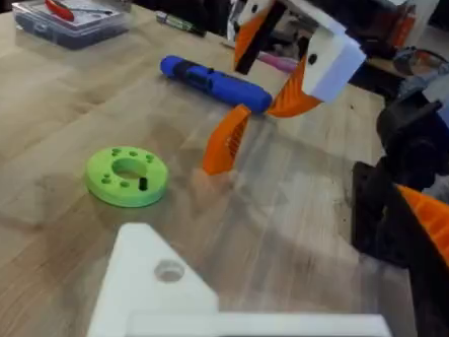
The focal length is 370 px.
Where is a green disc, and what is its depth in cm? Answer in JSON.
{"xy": [125, 170], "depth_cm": 42.8}
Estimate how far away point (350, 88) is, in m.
0.891
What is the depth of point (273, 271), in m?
0.371
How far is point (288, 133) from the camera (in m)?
0.621
